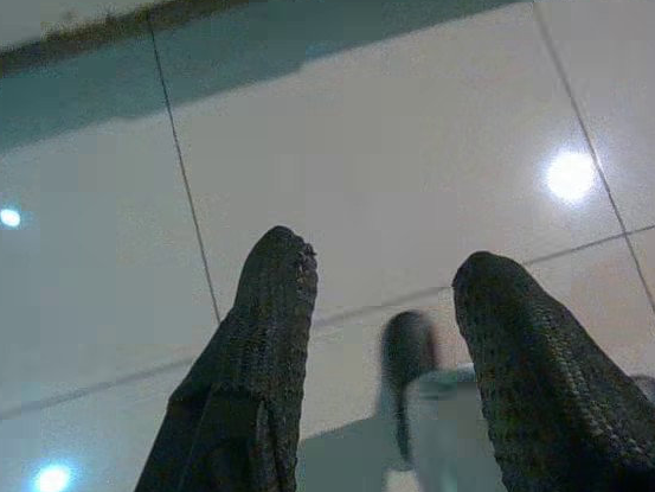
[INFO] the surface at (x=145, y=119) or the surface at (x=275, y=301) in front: the surface at (x=275, y=301)
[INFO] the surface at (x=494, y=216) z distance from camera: 66.4 centimeters
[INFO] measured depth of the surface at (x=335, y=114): 69.8 centimeters
